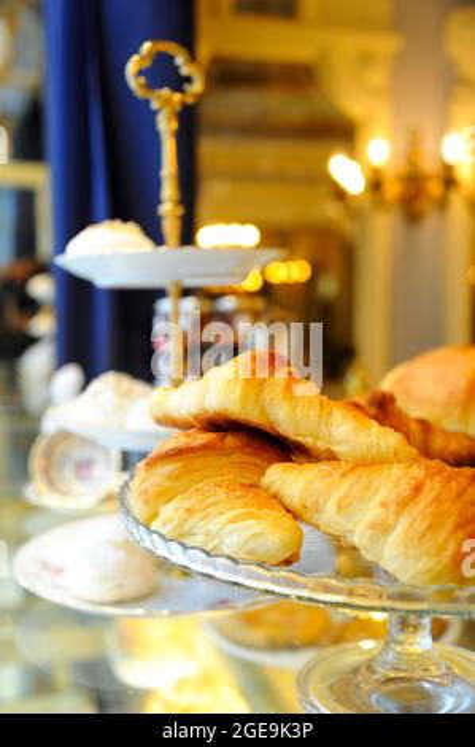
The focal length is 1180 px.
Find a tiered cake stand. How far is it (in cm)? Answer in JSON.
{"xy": [143, 275], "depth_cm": 75.7}
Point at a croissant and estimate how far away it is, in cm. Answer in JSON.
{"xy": [280, 414], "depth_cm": 62.3}
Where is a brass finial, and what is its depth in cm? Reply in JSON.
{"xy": [167, 123], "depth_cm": 81.6}
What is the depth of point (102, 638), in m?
0.717
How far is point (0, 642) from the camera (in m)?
0.700
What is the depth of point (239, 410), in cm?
62.4
